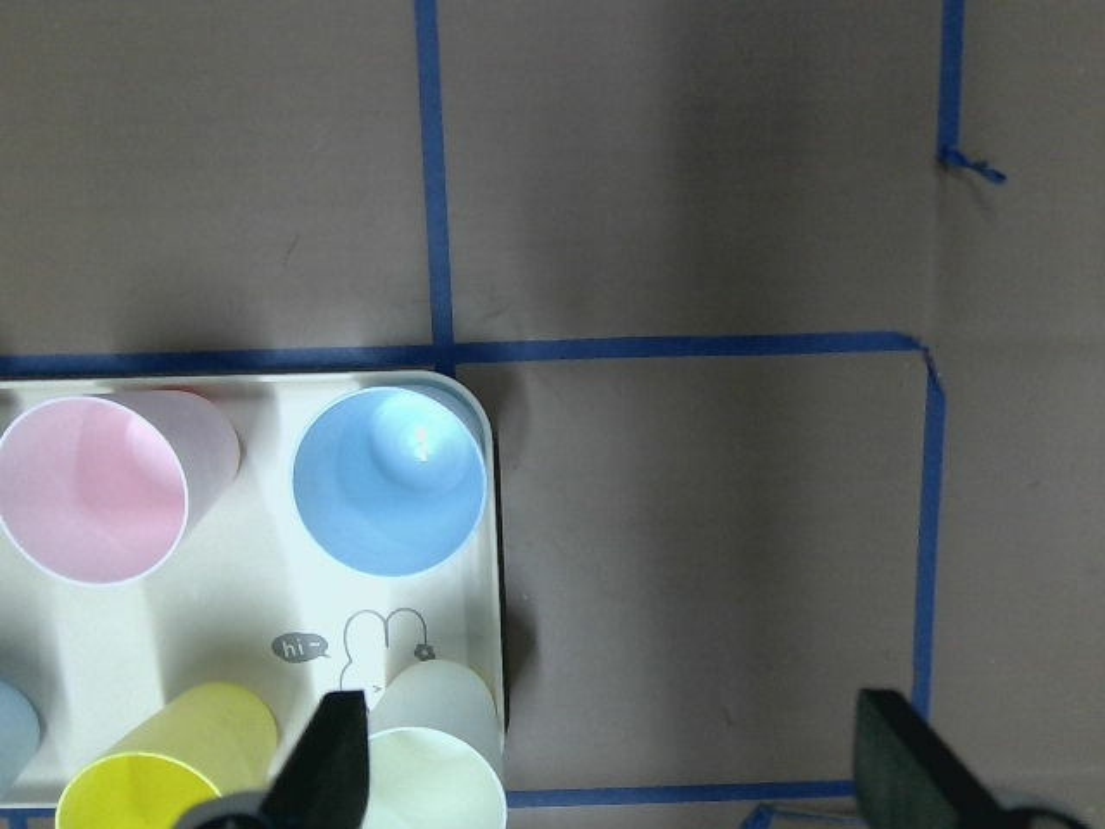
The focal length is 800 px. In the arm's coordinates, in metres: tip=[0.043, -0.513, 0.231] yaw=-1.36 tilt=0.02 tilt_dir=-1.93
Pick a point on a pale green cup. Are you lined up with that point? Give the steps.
Pale green cup: at (432, 769)
Where the gripper would land: (577, 474)
Gap right in the picture ~ -0.078 m
Gap up in the picture ~ -0.153 m
Picture right, in the arm's axes = (cos(yaw), sin(yaw)) = (cos(-1.36), sin(-1.36)) = (0.209, -0.978)
Picture up, in the arm's axes = (-sin(yaw), cos(yaw)) = (0.978, 0.209)
Move = gap right * picture right + gap up * picture up = -0.078 * (0.209, -0.978) + (-0.153) * (0.978, 0.209) = (-0.166, 0.044) m
New position = tip + move = (0.043, -0.513) + (-0.166, 0.044) = (-0.123, -0.469) m
Length of the move = sqrt((-0.166)**2 + 0.044**2) = 0.172 m
Lined up (within 0.02 m)? 0.172 >= 0.02, so no
